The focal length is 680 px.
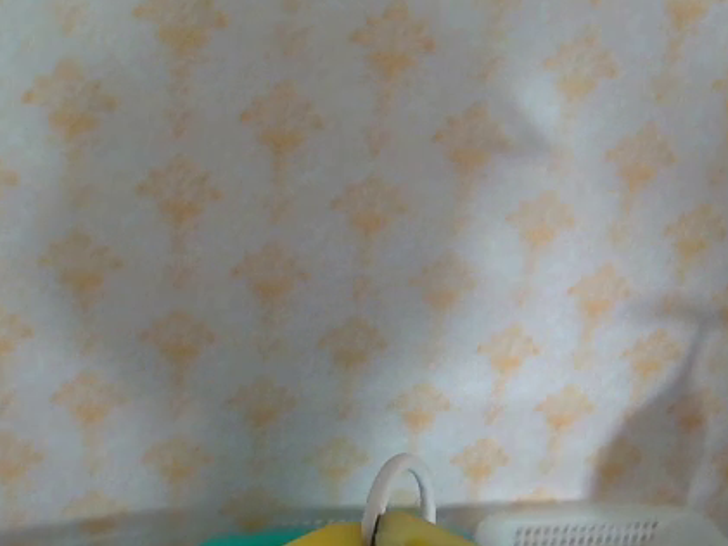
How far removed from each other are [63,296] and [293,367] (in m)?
0.191

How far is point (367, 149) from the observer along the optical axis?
1.677 feet

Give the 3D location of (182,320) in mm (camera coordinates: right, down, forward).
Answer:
(-146, 39, 547)

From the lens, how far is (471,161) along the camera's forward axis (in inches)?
20.71

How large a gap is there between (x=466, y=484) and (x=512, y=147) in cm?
33.6

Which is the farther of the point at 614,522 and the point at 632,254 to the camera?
the point at 614,522

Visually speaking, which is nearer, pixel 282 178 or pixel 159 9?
pixel 159 9

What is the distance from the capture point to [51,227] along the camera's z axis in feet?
1.646

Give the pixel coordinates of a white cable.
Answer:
(384, 486)

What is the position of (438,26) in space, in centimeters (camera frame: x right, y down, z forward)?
(5.2, -17.2, 48.2)

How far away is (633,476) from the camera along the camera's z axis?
69.1cm

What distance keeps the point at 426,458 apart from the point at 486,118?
322mm

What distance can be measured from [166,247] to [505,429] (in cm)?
35.2

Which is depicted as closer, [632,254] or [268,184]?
[268,184]

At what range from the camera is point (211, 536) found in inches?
25.36

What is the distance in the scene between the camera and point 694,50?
51.4 centimetres

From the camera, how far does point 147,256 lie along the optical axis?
0.522 metres

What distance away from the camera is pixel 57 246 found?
20.03 inches
